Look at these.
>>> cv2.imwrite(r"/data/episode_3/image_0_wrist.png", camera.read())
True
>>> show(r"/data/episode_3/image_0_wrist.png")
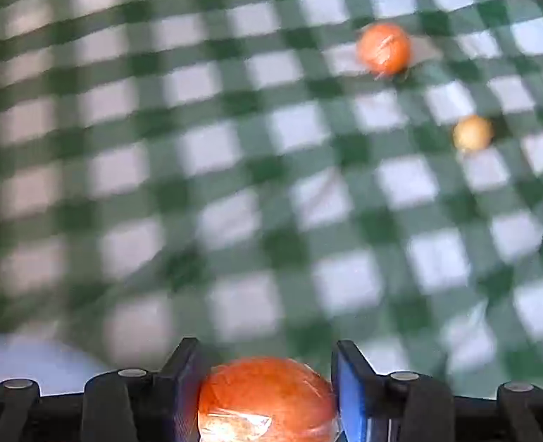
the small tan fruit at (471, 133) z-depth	13 in
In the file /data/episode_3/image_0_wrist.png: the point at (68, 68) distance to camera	14 in
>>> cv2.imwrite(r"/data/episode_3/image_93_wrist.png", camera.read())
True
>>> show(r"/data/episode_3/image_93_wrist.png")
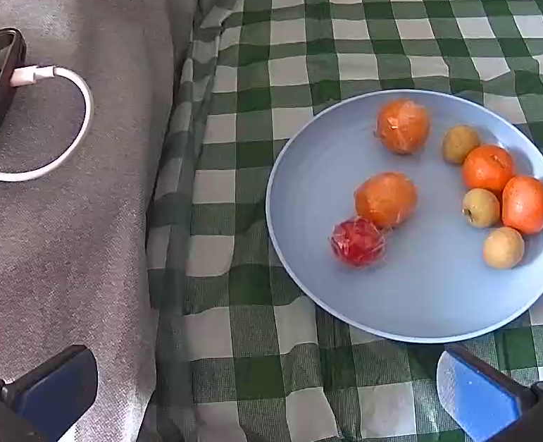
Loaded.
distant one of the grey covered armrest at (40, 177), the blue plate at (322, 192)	the blue plate
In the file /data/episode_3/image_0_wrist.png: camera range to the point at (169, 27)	15 in
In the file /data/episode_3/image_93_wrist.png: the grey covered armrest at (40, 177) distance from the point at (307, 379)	7 in
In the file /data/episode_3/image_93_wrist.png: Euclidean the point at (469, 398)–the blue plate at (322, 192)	10 in
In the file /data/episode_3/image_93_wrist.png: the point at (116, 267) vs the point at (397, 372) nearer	the point at (116, 267)
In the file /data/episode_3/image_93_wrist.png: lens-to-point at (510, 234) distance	12 in
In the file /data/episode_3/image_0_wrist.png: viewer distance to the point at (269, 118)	14 in
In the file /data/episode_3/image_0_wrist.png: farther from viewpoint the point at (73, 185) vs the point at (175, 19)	the point at (175, 19)
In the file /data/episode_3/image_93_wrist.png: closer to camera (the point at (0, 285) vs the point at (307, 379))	the point at (0, 285)
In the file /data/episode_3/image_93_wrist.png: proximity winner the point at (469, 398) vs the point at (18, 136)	the point at (469, 398)
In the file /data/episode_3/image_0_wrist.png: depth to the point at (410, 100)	14 in
